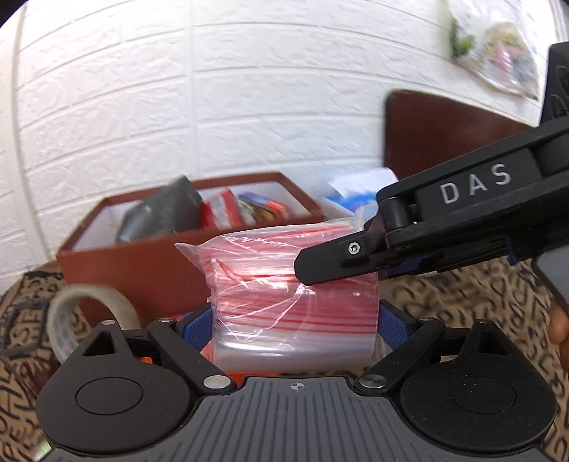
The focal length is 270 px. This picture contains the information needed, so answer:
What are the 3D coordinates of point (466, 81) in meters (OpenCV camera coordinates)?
(0.387, -0.359, 0.425)

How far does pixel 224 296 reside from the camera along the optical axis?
13.2cm

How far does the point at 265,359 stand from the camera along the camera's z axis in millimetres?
119

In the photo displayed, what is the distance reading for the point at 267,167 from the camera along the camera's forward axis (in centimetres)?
40.3

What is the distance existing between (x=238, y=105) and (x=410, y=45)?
0.34 meters

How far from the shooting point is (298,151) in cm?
40.5

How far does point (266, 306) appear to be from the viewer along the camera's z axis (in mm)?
129

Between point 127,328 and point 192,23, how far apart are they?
0.39 m

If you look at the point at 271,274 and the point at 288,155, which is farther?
the point at 288,155

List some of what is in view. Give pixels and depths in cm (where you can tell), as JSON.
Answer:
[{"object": "brown open box", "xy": [149, 263], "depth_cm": 21.5}, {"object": "tape roll", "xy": [68, 316]}]

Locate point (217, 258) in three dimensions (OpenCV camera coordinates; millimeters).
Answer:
(-41, 9, 138)

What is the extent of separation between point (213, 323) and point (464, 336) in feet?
0.38

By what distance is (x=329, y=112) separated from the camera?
15.31 inches

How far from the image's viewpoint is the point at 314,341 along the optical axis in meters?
0.12

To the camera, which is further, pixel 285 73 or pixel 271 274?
pixel 285 73

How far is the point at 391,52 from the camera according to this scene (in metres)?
0.36

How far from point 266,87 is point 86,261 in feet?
1.07

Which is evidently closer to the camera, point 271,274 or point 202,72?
point 271,274
